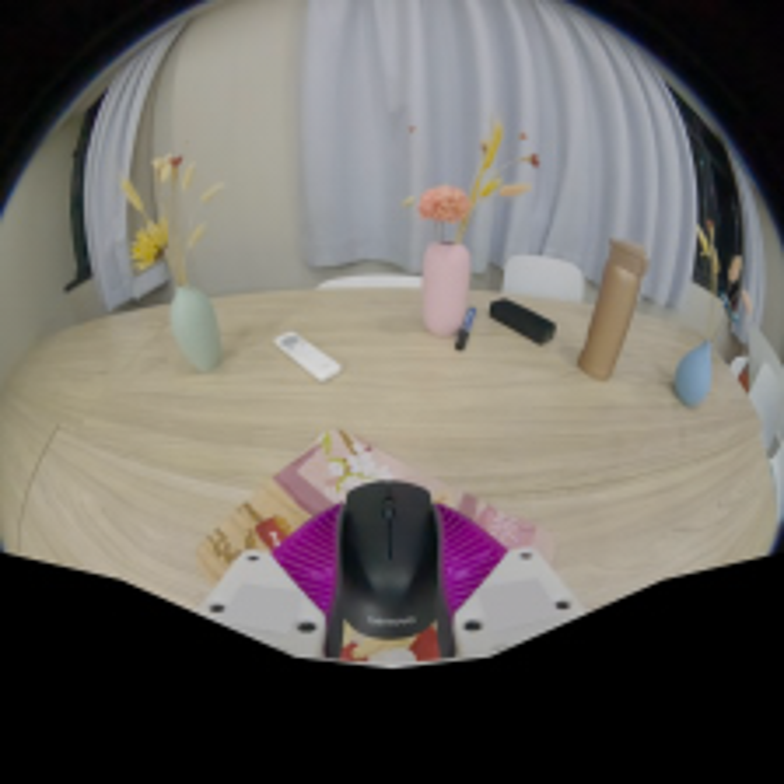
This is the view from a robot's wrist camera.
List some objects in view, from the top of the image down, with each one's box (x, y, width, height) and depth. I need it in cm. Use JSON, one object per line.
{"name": "pink flower", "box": [420, 186, 52, 38], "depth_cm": 31.8}
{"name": "brown bottle", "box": [578, 238, 70, 144], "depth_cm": 29.1}
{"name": "pink vase", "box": [424, 242, 48, 94], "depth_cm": 39.8}
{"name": "white chair", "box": [500, 256, 84, 45], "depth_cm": 93.7}
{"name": "green vase", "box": [172, 287, 48, 84], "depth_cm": 34.6}
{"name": "black case", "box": [490, 298, 66, 45], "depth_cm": 47.8}
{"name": "white remote control", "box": [273, 332, 67, 50], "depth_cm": 44.9}
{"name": "floral placemat", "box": [196, 430, 357, 151], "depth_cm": 29.1}

